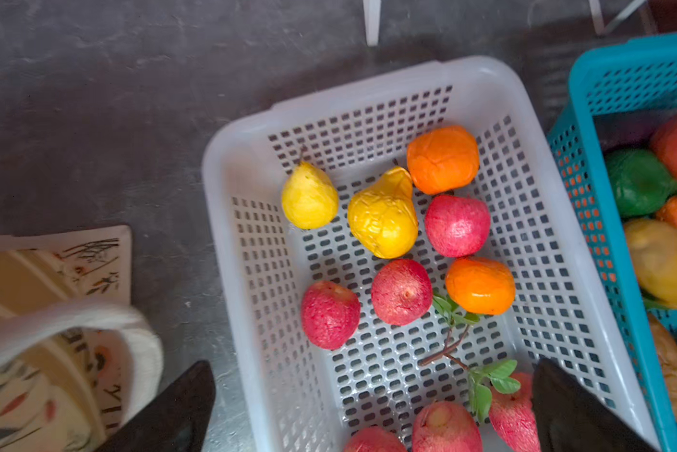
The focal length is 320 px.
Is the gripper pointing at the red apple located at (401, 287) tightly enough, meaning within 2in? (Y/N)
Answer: N
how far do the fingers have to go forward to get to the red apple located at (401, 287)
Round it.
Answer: 6in
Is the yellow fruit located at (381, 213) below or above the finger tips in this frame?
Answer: above
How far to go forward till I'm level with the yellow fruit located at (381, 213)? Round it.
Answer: 7in
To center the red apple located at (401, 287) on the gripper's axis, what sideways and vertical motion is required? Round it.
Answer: right 1in; down 4in
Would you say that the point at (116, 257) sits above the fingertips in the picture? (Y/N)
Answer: Y
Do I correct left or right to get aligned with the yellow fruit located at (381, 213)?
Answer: right
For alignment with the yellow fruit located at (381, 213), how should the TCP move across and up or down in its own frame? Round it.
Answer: right 1in; down 2in
